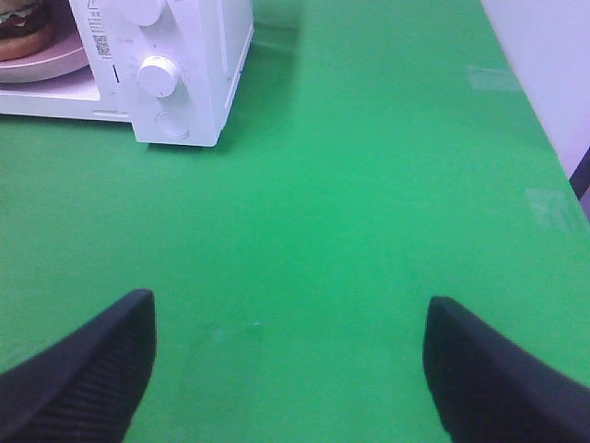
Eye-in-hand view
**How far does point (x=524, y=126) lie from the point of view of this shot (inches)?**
~22.6 inches

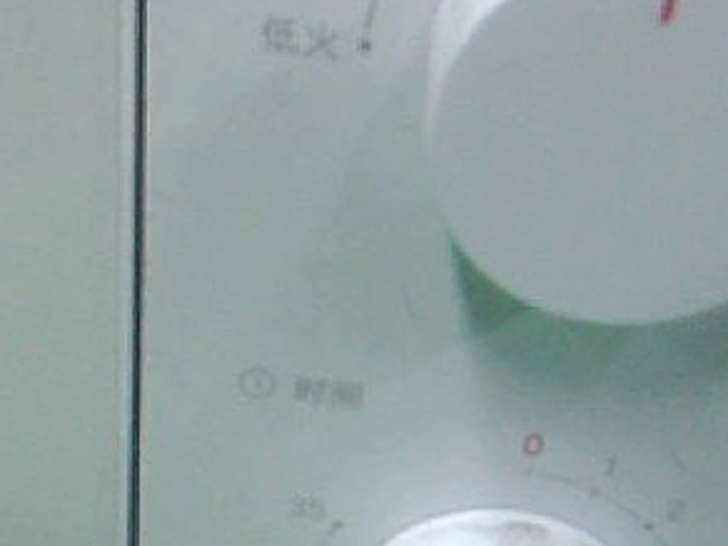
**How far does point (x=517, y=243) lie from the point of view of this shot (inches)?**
~4.3 inches

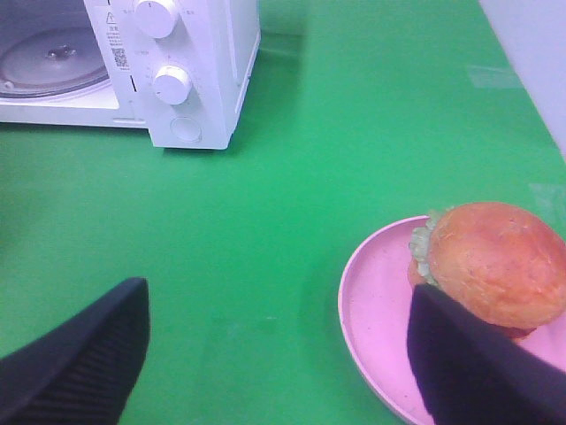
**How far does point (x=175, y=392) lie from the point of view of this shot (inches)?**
~13.7 inches

